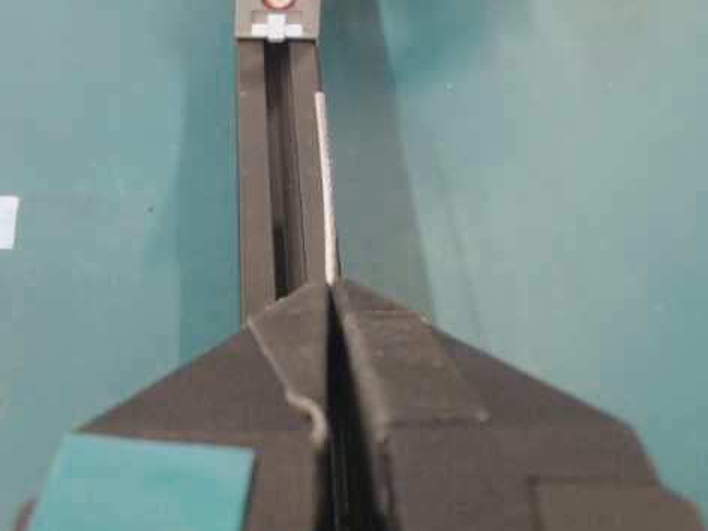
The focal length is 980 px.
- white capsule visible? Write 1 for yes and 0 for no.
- 0
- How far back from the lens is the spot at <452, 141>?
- 27.3 cm
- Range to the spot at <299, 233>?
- 19.7 cm
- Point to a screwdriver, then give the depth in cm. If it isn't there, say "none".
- none
